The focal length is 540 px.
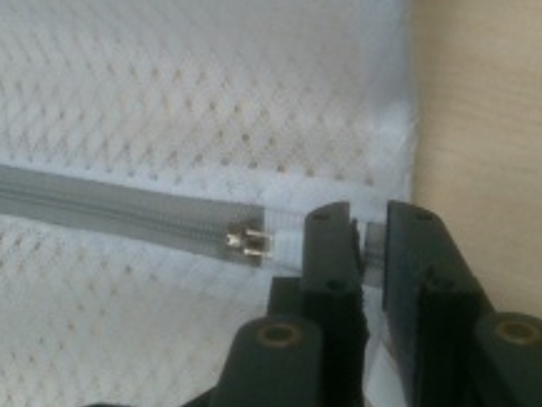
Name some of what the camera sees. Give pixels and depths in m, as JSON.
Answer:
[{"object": "metal slider", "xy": [248, 243], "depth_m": 0.139}]

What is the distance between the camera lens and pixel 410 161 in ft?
0.390

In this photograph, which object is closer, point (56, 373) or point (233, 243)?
point (233, 243)

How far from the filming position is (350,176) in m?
0.128

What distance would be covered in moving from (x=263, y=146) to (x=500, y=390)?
0.319ft

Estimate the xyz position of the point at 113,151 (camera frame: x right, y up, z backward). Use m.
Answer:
(-0.047, 0.016, -0.169)

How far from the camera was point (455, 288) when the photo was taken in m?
0.072

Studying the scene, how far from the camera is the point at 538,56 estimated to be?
0.122 meters

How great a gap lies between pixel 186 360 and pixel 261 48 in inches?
3.41

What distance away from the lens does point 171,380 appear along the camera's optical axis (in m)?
0.151

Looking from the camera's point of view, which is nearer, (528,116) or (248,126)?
(528,116)

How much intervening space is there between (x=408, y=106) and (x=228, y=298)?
0.216 feet

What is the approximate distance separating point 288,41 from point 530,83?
6.1 cm

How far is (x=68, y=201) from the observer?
0.174 m

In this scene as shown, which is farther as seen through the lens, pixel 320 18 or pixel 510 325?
pixel 320 18

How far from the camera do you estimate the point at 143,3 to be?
168 mm

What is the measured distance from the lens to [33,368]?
6.95 inches

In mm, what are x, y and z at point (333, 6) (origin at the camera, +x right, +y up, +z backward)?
(16, 49, -133)
